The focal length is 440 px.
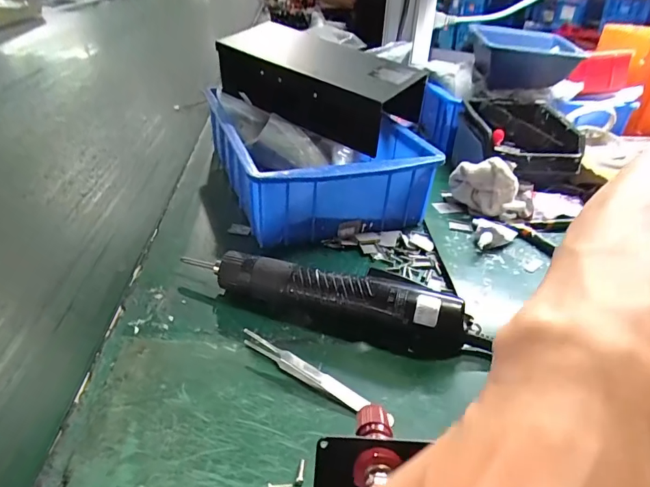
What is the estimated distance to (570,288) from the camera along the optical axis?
18.3cm

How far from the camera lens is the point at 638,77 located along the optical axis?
62.2 cm

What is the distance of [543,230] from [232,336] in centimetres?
35.0

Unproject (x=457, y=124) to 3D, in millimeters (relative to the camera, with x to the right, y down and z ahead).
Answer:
(176, -158, 586)

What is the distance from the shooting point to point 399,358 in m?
0.324

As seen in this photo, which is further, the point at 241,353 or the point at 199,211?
the point at 199,211

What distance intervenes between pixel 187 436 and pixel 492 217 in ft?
1.234

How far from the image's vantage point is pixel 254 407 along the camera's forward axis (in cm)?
28.2

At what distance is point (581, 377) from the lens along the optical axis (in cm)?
13.8

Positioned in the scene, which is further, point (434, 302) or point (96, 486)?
point (434, 302)

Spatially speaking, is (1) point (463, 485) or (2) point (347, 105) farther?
(2) point (347, 105)

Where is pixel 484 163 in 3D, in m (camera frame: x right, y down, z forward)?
(0.174, -0.087, 0.480)

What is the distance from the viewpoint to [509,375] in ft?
0.507

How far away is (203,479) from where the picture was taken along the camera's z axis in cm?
24.2

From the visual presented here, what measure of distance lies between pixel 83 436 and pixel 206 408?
0.070m

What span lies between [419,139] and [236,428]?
1.091ft

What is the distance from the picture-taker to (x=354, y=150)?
1.561 feet

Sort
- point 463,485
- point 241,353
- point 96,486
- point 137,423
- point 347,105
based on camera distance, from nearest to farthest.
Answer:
point 463,485, point 96,486, point 137,423, point 241,353, point 347,105

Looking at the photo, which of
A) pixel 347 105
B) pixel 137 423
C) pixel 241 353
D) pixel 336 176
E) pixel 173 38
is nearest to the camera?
pixel 137 423

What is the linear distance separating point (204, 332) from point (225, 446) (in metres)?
0.097

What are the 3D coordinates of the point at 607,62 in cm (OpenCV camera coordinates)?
(37.9, -24.3, 59.1)

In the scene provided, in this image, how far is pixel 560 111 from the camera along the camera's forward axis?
583 millimetres

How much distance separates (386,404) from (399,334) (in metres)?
0.053
